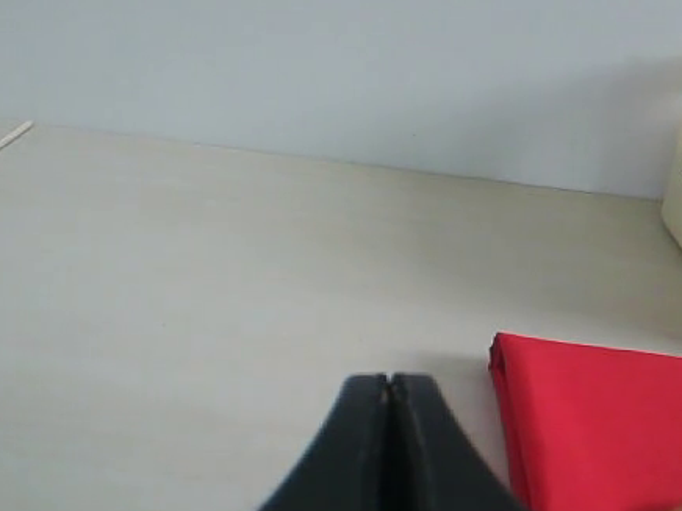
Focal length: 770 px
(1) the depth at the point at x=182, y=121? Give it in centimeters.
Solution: around 65.9 cm
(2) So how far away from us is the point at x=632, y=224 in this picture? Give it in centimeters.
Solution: around 59.5 cm
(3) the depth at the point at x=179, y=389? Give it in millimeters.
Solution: around 397 mm
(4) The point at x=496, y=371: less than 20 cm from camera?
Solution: no
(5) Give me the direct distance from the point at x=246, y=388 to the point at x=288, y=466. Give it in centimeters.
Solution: around 5.8 cm
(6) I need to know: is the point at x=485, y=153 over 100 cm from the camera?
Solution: no
